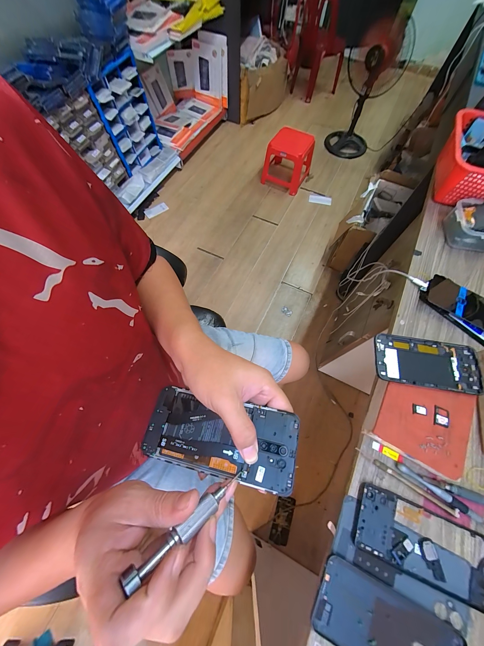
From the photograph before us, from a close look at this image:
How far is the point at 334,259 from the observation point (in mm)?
1257

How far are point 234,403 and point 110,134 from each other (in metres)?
1.664

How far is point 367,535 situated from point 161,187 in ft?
6.281

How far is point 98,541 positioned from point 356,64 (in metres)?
2.964

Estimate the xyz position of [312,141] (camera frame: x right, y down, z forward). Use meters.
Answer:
(0.423, -1.088, 1.347)

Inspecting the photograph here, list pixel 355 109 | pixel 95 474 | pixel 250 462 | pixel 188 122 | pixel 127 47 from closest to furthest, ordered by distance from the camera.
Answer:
pixel 250 462
pixel 95 474
pixel 127 47
pixel 355 109
pixel 188 122

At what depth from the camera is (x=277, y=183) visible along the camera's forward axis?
152.3 cm

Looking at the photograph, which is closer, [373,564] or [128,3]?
[373,564]

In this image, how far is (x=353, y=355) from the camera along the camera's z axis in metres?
0.993

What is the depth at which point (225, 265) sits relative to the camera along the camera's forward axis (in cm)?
133.2

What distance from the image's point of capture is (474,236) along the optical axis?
432 mm

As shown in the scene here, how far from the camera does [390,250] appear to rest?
0.785m

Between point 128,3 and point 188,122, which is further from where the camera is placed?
point 188,122

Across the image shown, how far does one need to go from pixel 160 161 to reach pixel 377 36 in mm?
1586

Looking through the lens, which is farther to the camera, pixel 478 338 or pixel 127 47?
pixel 127 47

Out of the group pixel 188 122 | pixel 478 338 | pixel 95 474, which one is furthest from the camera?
pixel 188 122

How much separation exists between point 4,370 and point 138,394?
154mm

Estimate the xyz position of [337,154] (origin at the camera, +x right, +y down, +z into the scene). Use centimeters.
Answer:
(70.4, -123.9, 166.0)

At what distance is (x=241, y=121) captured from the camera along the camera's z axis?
1853 mm

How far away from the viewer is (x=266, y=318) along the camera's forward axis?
4.041 ft

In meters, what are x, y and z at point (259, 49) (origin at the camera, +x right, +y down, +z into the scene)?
(0.125, -1.906, 1.568)

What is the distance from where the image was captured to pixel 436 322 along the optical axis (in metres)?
0.411

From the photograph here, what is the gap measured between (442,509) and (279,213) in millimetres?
1511
